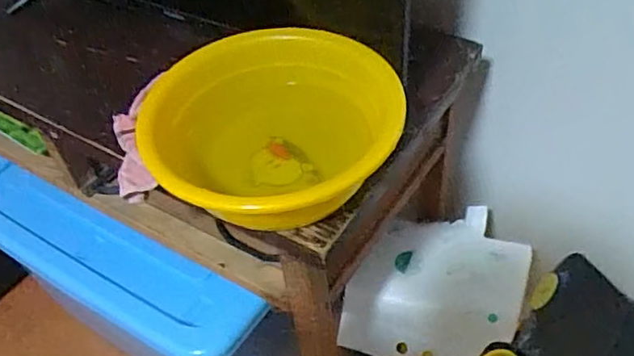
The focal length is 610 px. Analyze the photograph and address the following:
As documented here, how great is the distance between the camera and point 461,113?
1.11 meters

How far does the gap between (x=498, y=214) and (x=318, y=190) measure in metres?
0.78

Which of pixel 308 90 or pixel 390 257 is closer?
pixel 308 90

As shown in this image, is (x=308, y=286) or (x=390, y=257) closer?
(x=308, y=286)

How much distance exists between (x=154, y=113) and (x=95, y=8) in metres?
0.45

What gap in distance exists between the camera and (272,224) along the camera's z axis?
2.087ft

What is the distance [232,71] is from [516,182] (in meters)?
0.70

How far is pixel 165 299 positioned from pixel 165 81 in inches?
18.07

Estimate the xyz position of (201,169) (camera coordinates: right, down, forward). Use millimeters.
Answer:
(-136, -9, 713)

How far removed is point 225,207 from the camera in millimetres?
570

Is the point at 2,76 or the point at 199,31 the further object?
the point at 2,76

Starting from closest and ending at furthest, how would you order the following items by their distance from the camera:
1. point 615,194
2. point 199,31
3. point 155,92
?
point 155,92 → point 199,31 → point 615,194

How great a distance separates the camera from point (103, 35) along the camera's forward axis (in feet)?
3.62

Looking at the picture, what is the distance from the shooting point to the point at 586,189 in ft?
3.87

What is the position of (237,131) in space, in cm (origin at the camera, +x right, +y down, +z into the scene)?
(-9.8, -5.7, 74.5)

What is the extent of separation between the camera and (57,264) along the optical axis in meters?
1.14

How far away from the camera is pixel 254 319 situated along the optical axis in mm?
1003

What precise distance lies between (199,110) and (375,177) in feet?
0.79

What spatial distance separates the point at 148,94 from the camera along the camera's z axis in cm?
74.7

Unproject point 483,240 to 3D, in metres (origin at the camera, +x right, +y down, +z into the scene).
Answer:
(0.294, 0.110, 1.072)

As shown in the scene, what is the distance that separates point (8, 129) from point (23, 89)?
6.83 inches

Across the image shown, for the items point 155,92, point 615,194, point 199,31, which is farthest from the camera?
point 615,194

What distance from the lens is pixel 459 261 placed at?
3.434 ft
